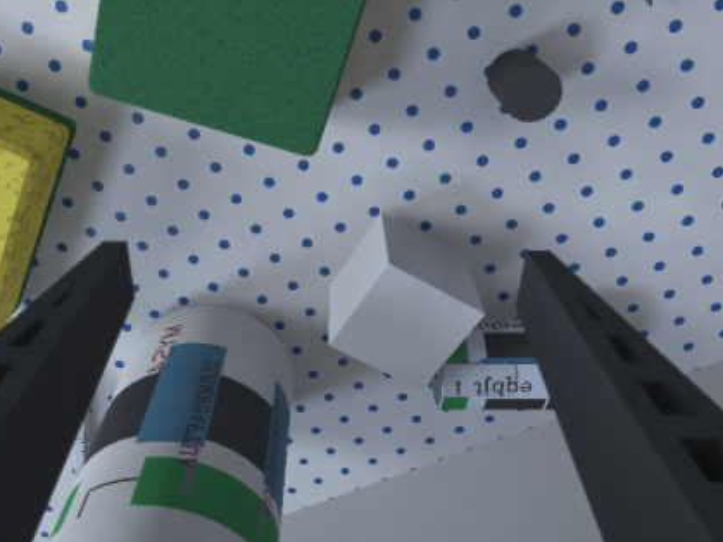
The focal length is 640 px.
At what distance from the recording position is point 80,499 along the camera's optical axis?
176 mm

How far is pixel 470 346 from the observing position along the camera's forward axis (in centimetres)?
23.5

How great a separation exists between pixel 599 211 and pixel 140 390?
0.562 ft

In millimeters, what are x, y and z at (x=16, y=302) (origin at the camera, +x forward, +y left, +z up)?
(241, 135, -13)

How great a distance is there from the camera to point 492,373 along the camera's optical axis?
0.233 metres

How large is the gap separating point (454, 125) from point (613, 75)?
0.173 feet

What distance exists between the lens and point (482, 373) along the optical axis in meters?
0.233

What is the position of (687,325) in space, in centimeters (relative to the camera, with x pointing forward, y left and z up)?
(26.4, -12.7, -2.1)

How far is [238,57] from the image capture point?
0.166 meters

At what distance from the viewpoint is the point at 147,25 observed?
161 millimetres

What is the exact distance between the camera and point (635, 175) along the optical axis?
0.230m

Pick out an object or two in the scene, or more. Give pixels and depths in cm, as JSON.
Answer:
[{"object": "cap", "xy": [523, 85], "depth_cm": 18.8}, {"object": "block", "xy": [402, 302], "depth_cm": 20.9}, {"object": "can", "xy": [176, 489], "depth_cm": 17.3}, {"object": "battery", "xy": [490, 371], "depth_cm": 23.3}]

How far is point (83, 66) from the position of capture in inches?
7.92
